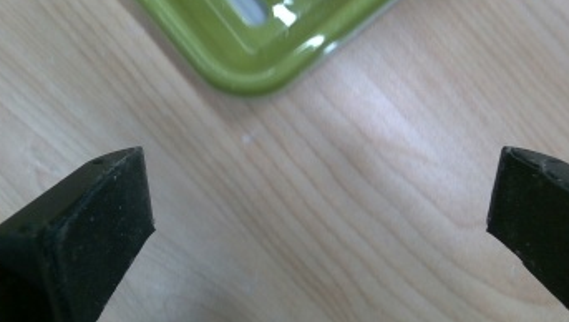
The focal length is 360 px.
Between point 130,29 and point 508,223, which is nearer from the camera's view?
point 508,223

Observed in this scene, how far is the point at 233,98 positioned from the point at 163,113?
2.9 centimetres

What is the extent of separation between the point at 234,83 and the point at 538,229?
0.287 ft

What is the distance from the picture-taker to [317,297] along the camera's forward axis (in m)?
0.16

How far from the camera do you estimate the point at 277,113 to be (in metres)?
0.15

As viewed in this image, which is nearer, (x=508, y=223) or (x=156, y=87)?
(x=508, y=223)

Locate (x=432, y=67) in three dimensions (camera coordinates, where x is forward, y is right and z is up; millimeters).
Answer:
(150, 63, 40)

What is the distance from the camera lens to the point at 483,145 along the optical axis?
0.15 metres

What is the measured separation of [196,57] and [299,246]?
9.0cm

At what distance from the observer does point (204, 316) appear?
162 millimetres

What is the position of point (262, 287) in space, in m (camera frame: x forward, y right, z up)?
(0.161, -0.009, -0.056)

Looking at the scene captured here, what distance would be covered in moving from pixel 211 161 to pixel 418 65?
0.317ft

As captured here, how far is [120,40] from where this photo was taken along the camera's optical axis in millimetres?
144

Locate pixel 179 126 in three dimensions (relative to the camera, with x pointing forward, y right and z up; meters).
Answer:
(0.147, -0.042, 0.014)

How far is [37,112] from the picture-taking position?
148mm

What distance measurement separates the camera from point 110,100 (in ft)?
0.48

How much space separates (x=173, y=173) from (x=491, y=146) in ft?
0.45

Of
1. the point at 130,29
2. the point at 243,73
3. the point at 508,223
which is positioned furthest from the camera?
the point at 130,29

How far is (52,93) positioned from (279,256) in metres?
0.11

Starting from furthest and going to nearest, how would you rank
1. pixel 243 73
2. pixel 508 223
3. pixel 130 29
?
pixel 130 29 → pixel 243 73 → pixel 508 223

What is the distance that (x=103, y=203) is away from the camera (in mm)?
66

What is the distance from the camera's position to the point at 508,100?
0.491ft
